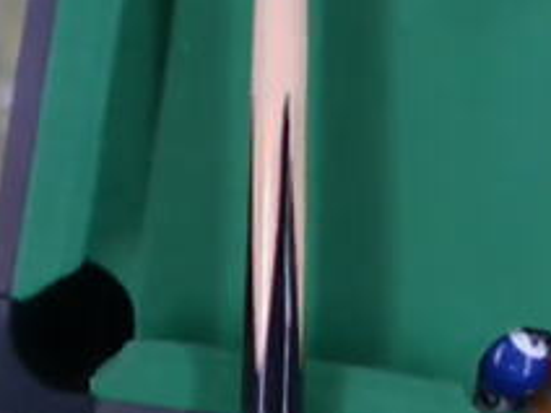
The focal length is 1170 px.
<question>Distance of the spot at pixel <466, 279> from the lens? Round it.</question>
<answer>15 in.</answer>
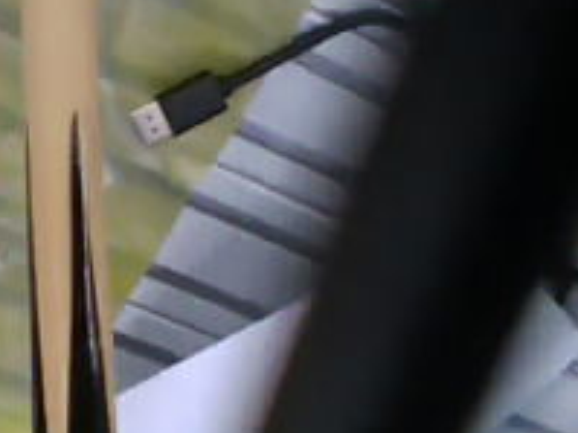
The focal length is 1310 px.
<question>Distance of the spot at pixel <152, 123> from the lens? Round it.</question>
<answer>22 in.</answer>
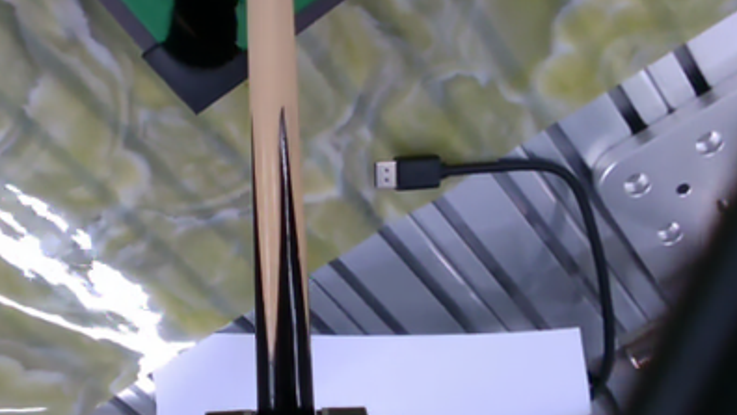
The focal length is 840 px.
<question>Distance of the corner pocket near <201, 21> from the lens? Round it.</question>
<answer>15 in.</answer>
